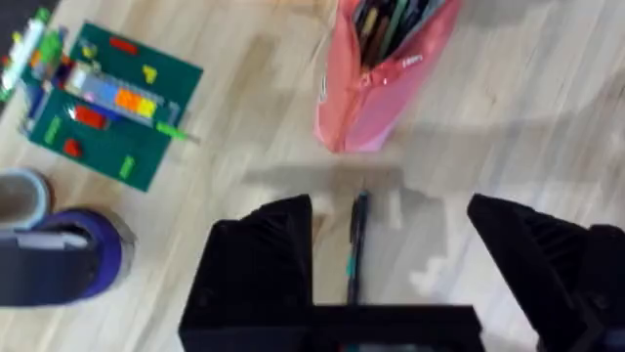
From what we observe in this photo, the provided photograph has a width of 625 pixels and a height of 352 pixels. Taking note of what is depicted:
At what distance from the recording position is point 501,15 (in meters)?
0.409

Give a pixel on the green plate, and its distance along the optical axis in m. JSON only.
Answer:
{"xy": [146, 151], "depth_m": 0.414}

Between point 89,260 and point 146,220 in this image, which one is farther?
point 146,220

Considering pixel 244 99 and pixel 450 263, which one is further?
pixel 244 99

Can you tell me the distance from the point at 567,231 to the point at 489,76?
11.46 inches

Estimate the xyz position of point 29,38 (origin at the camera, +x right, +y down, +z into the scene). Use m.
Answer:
(-0.258, -0.130, 0.328)

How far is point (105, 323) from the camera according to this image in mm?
404

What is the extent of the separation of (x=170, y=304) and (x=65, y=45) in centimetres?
33.6

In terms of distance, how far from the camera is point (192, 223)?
407 mm

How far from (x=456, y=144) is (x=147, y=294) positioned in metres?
0.388

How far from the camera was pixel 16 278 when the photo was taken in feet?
0.924

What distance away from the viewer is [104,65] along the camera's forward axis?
42.4 cm

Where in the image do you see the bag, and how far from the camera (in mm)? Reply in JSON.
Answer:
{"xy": [376, 83], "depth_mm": 311}

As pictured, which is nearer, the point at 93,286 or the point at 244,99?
the point at 93,286

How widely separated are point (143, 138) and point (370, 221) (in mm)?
280

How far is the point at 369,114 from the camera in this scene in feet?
1.101

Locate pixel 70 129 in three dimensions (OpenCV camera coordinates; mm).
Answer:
(-281, -59, 419)

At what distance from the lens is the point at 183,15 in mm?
430

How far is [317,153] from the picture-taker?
40.7cm
